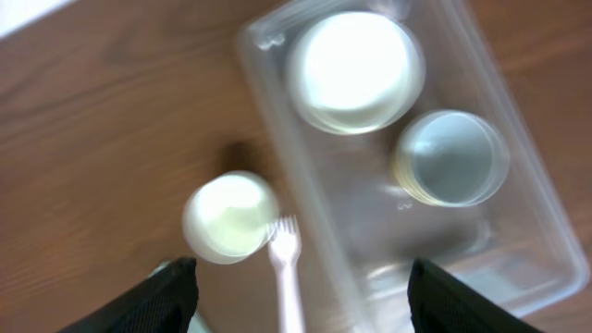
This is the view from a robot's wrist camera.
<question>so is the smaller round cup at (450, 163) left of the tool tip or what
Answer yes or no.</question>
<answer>no</answer>
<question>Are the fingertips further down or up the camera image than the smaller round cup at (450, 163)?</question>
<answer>down</answer>
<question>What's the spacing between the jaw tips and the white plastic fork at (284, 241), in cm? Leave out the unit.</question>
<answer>26.4</answer>
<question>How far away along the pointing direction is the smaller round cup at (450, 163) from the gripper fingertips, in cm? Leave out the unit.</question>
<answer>15.2</answer>
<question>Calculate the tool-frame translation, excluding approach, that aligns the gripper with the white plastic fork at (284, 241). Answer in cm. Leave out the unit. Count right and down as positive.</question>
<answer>(-1.5, 16.2)</answer>
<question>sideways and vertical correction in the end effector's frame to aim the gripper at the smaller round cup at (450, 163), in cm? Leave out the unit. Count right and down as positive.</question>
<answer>(12.7, 3.3)</answer>
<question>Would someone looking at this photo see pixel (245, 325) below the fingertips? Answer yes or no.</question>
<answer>yes</answer>
